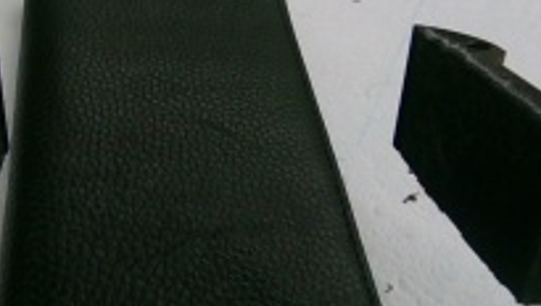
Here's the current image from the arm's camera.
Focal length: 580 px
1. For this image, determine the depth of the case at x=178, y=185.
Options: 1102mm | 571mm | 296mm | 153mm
153mm
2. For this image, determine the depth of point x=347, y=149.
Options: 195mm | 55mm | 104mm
195mm
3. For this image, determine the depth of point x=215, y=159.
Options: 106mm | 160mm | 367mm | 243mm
160mm
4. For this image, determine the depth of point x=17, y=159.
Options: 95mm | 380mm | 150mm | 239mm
150mm
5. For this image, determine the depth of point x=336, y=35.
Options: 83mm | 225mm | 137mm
225mm
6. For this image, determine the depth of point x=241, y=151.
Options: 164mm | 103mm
164mm
